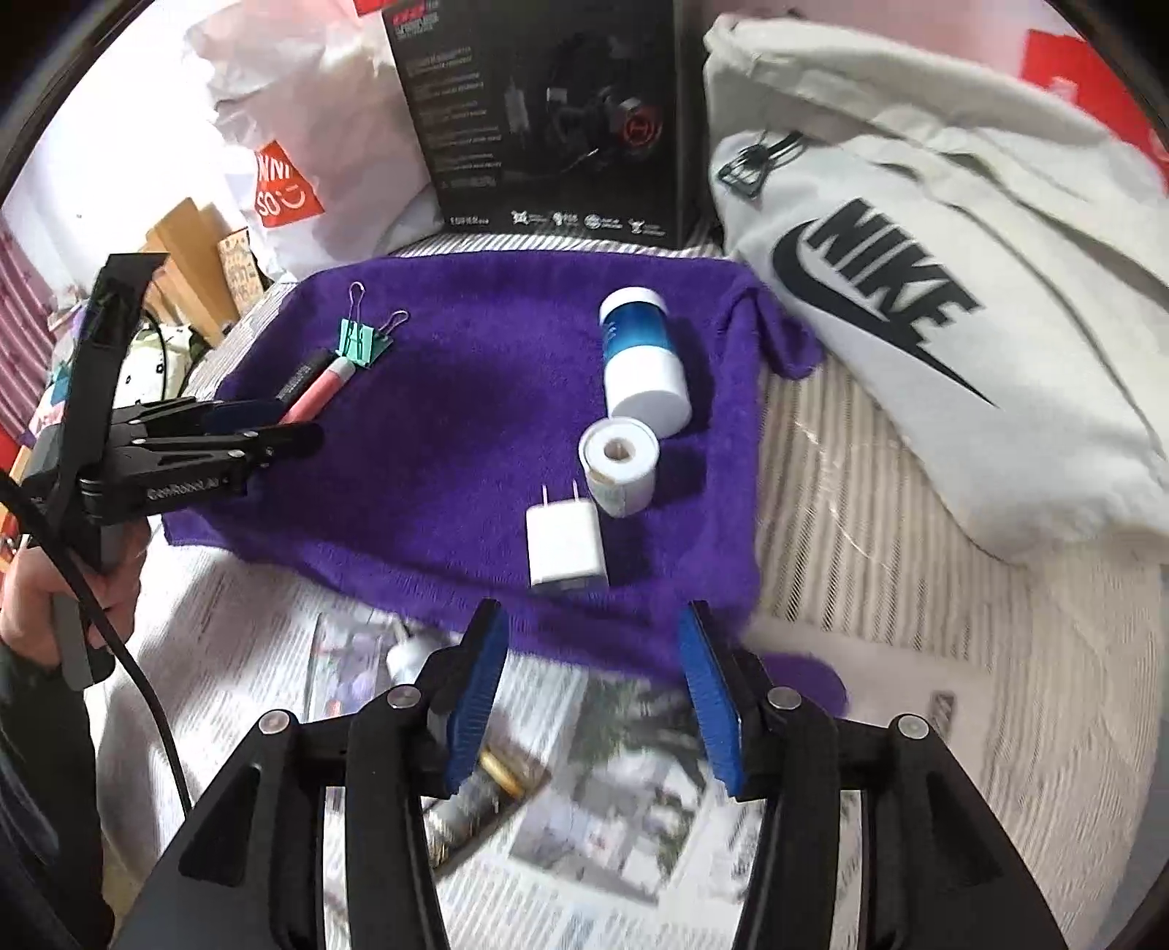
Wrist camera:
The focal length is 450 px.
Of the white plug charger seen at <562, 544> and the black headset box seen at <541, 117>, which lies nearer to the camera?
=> white plug charger
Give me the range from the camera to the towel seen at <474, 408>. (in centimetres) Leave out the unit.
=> 22.6
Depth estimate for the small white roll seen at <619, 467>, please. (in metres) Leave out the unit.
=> 0.164
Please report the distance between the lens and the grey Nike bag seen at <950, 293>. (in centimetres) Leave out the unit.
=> 12.5
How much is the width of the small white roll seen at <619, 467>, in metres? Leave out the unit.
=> 0.028
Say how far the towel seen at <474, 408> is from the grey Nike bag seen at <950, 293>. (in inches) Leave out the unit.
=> 9.2
